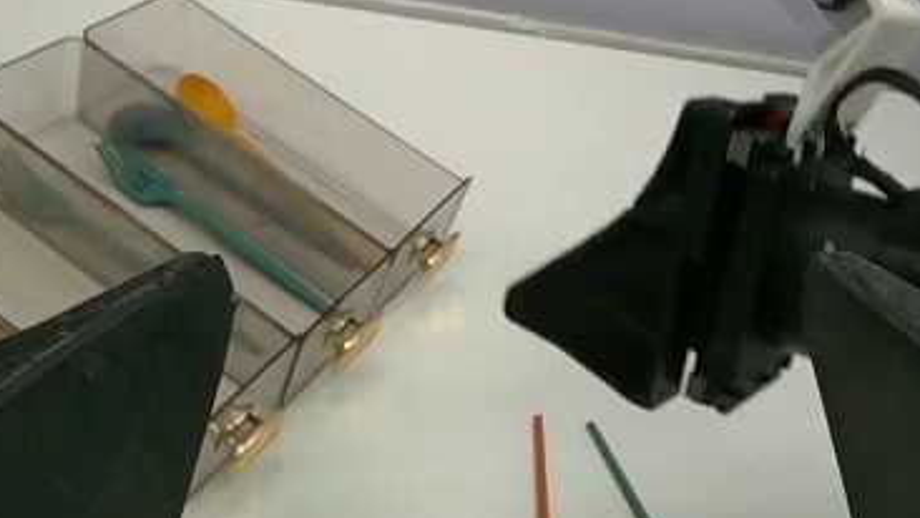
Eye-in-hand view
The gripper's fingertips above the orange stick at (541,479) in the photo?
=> Yes
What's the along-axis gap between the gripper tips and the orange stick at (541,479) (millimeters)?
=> Roughly 117 millimeters
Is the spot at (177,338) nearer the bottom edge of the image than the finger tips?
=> Yes
